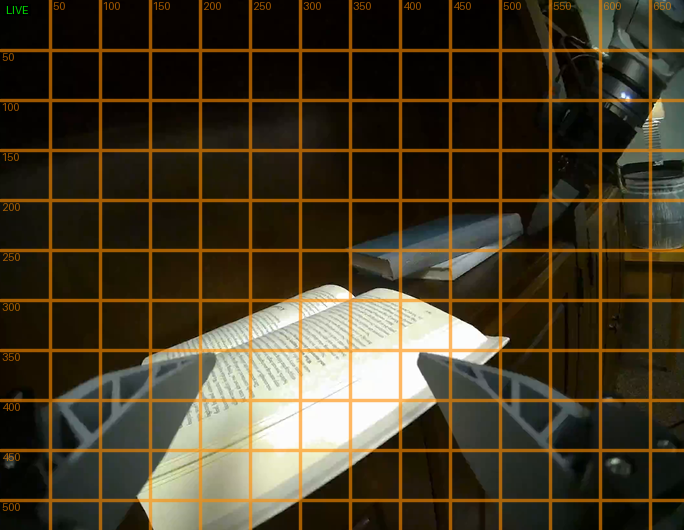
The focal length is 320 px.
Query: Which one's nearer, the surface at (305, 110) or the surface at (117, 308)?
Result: The surface at (117, 308).
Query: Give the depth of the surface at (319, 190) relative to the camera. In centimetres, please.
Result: 54.2cm.
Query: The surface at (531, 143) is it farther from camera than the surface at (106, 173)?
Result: Yes.
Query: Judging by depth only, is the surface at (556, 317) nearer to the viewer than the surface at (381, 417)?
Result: No.
